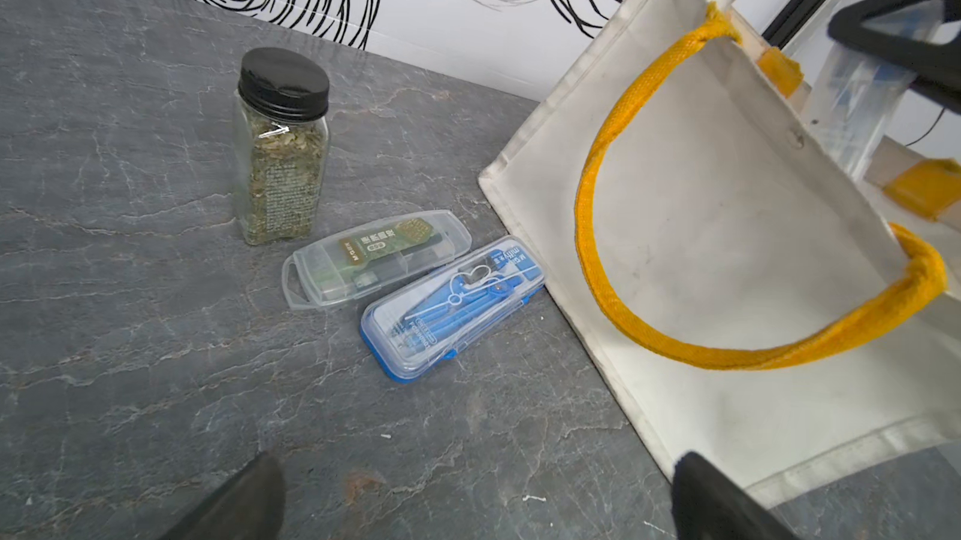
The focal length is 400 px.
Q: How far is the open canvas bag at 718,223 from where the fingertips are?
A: 10.1 inches
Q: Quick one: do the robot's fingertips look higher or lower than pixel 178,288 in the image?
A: lower
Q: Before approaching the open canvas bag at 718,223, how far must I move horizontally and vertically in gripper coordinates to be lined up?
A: right by 6.5 inches, then down by 1.2 inches
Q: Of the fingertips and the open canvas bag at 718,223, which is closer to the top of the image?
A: the open canvas bag at 718,223
